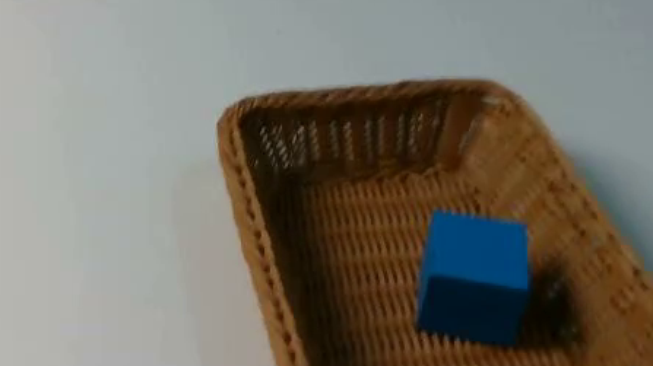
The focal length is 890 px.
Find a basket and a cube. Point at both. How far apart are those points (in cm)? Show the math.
Basket: at (247, 222), depth ≈ 48.9 cm
Cube: at (472, 274), depth ≈ 46.0 cm
Gap across the image ≈ 11.6 cm
Depth gap = 48.9 − 46.0 = 2.9 cm
Distance = √(gap across the image² + depth gap²) = √(11.6² + 2.9²) = 12.0 cm
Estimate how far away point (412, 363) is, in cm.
48.5
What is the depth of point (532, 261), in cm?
52.8
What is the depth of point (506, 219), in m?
0.556
